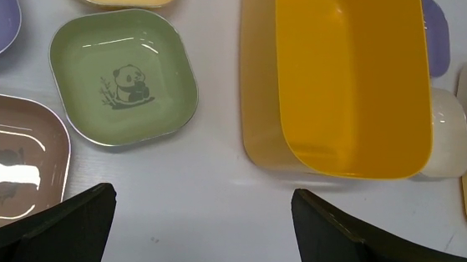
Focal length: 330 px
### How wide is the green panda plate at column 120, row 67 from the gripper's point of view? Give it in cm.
14.3 cm

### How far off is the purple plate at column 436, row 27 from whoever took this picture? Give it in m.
0.560 m

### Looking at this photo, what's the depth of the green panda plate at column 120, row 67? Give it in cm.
37.7 cm

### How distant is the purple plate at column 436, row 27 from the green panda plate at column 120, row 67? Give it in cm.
53.8 cm

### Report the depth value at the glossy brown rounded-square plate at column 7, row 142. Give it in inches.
12.7 in

